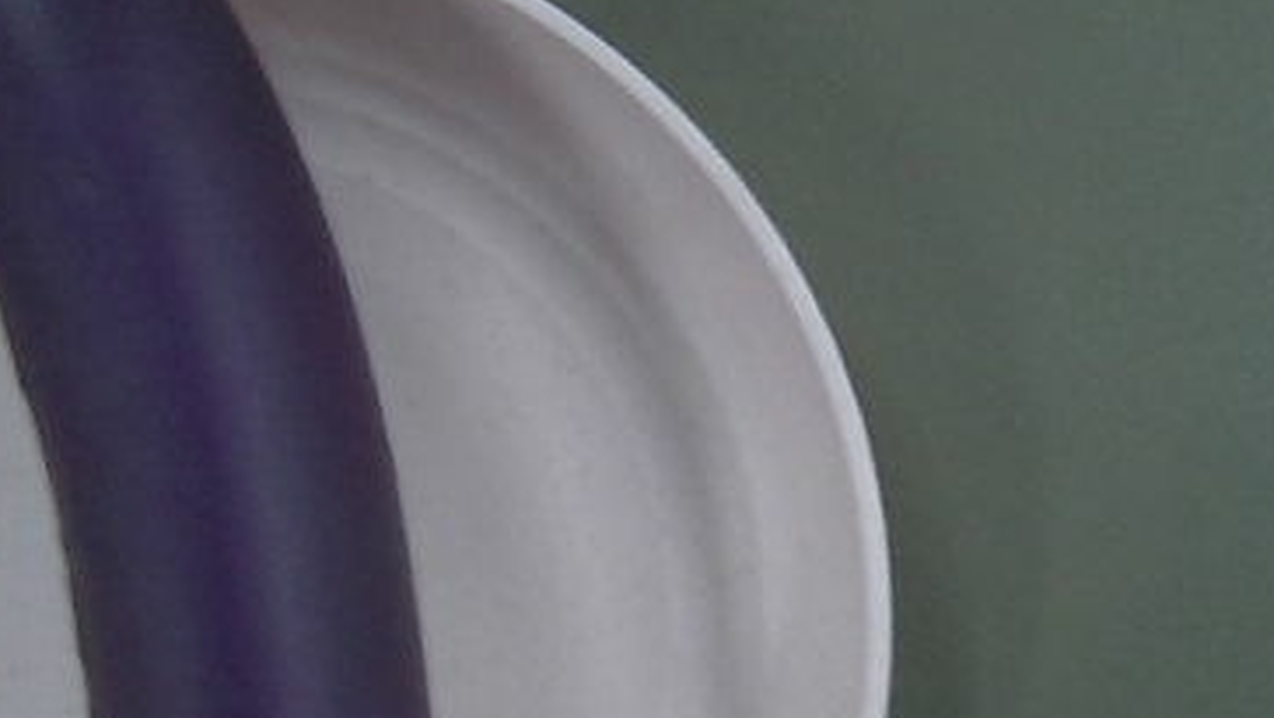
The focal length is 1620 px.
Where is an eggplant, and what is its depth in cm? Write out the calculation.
Pixel: (106, 120)
Edges: (76, 612), (402, 546)
Span in pixels = √((402 − 76)² + (612 − 546)²) = 333 px
Actual span ≈ 3.6 cm
Distance = focal length × actual span / span in pixels = 1620 × 3.6 / 333 = 17.5 cm
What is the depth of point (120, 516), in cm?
17.0
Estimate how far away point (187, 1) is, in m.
0.18
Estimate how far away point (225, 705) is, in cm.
16.8
